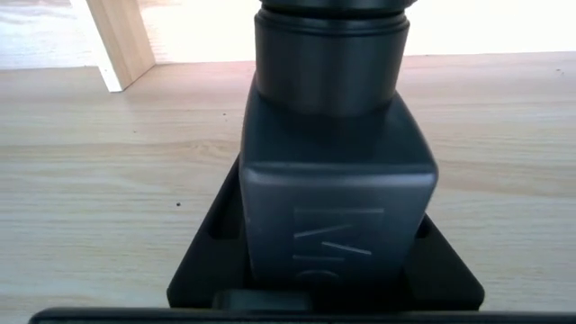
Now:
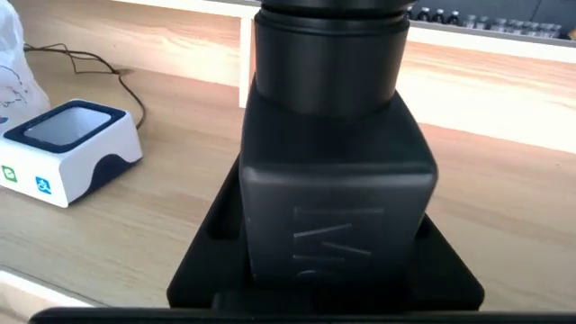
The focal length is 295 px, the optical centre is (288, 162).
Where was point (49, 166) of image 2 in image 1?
out of view
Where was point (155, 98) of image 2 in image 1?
out of view
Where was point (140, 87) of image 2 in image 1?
out of view
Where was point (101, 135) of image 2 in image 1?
out of view
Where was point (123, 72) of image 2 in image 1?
out of view
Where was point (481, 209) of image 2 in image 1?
[490, 161]
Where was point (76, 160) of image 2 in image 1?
out of view
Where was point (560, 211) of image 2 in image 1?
out of view
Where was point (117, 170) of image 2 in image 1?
out of view
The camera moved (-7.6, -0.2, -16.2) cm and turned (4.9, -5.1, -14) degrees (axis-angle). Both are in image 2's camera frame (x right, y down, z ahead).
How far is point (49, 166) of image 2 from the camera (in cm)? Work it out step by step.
Match in image 1: out of view, so can't triangulate
Estimated depth ≈ 27.9 cm
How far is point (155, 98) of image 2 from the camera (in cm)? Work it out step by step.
Match in image 1: out of view, so can't triangulate
Estimated depth ≈ 53.3 cm
